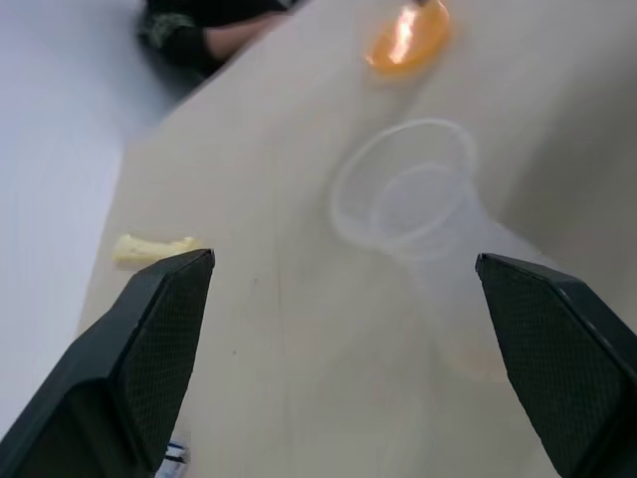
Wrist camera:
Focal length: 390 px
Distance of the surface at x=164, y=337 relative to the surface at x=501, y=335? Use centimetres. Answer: ~7.4 centimeters.
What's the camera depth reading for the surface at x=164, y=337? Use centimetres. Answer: ~6.9 centimeters.
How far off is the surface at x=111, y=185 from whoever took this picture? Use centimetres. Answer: ~78.4 centimeters.
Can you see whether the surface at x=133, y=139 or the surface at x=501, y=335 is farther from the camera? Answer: The surface at x=133, y=139.
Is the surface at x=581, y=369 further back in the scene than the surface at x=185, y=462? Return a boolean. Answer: False
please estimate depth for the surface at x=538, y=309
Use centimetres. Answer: ~7.5 centimeters.
